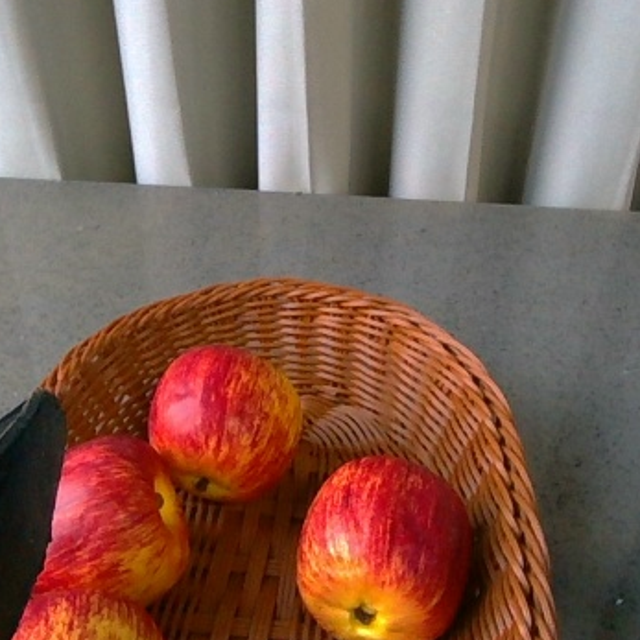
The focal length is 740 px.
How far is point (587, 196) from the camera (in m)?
0.668
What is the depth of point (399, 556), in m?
0.272
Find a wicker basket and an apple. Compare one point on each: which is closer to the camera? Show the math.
Wicker basket: pixel (386, 380), depth ≈ 41.8 cm
Apple: pixel (386, 539), depth ≈ 27.3 cm
Comparison: 27.3 < 41.8
Closer: apple
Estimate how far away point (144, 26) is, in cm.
61.9
